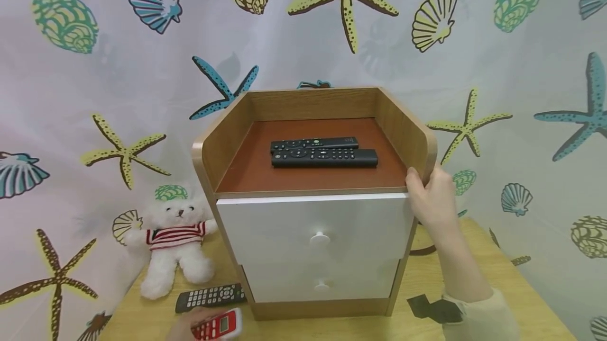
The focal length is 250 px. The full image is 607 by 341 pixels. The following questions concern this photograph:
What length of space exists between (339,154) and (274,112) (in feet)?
0.790

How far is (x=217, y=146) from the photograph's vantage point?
1.163 feet

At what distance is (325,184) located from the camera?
35.7 centimetres

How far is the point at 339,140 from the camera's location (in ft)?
1.439

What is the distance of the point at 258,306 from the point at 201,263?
24.0 centimetres

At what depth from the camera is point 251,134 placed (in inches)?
19.94

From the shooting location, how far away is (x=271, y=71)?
0.536 meters

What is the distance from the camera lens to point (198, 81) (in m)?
0.541

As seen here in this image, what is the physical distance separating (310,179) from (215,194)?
130 mm

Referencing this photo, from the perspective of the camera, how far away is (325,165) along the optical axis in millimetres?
382

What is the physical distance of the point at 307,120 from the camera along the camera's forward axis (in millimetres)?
562

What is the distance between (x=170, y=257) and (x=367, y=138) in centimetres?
60.1

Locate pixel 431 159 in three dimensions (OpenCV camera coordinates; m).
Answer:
(0.140, -0.014, 0.321)

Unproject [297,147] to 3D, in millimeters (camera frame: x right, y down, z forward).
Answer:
(-38, -39, 418)

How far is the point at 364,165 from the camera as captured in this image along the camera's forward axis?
380mm

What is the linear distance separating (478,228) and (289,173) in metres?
0.675

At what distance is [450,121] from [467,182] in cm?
23.5

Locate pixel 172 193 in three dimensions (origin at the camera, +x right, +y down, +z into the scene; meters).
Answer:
(-0.432, 0.079, 0.733)
